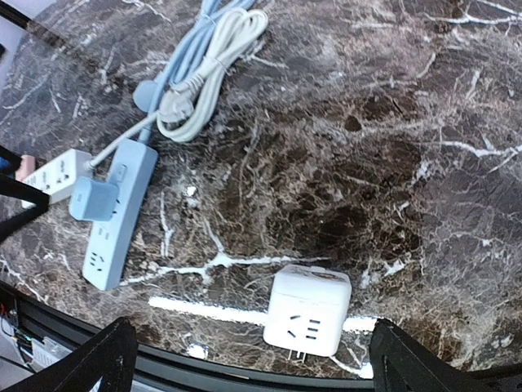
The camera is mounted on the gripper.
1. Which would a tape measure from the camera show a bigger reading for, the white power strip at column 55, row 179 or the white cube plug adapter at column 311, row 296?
the white power strip
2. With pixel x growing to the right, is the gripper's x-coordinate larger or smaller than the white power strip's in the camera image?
larger
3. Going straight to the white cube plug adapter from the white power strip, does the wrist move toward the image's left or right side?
right
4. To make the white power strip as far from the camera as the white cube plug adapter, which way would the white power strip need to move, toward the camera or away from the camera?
toward the camera
